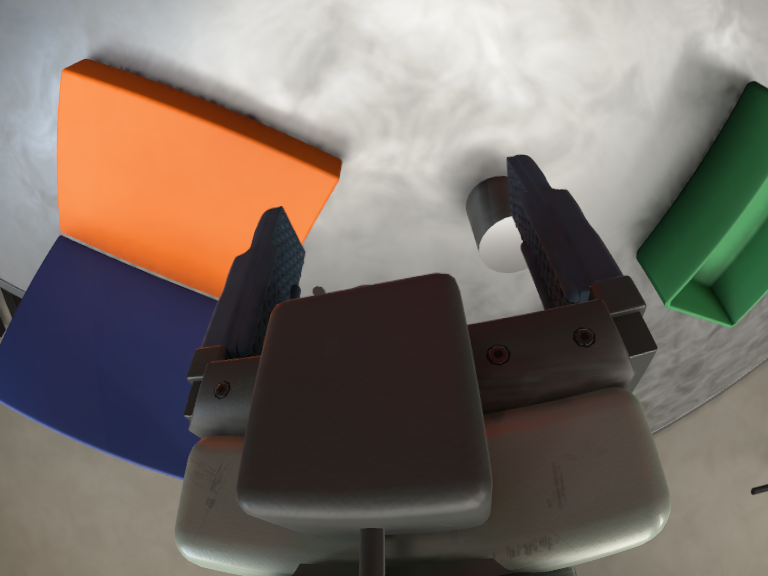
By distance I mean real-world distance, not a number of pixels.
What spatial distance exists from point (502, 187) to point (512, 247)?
44 millimetres

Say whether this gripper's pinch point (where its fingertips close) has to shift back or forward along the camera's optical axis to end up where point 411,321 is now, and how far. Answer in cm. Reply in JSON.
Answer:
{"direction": "back", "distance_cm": 10.4}

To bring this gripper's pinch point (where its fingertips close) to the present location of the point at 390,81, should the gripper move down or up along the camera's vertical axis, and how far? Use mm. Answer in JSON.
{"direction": "up", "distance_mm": 97}

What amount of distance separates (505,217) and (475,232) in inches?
1.19

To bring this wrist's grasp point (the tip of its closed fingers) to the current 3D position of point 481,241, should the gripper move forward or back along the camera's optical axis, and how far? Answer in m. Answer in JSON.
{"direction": "forward", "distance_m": 0.087}

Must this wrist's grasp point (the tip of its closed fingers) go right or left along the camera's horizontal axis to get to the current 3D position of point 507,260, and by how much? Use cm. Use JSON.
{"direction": "right", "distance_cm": 8.2}

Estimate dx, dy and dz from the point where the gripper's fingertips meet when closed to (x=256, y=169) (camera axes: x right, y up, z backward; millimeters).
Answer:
(-89, 42, -69)

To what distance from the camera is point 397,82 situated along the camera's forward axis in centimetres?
21.2

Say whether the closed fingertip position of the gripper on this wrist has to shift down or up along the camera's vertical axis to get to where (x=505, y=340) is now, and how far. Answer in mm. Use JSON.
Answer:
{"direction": "down", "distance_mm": 45}

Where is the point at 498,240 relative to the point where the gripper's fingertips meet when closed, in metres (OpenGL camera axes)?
(0.071, -0.003, -0.086)

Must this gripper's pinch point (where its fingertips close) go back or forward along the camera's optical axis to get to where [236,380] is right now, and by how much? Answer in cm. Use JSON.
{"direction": "back", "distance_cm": 7.5}

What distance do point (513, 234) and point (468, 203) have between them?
2.02 inches

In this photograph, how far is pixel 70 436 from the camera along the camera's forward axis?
19.1cm

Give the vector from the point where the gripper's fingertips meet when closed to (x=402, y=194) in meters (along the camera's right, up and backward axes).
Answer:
(0.008, 0.036, -0.120)

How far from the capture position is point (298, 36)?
0.19m

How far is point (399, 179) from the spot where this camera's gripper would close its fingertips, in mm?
120

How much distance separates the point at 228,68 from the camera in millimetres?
198

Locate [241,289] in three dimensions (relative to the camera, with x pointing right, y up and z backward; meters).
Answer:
(-0.048, -0.001, -0.118)

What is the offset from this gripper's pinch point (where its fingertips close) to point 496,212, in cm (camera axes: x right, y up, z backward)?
(6.9, 1.5, -8.1)

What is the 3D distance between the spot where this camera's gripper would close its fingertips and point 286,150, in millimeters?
109
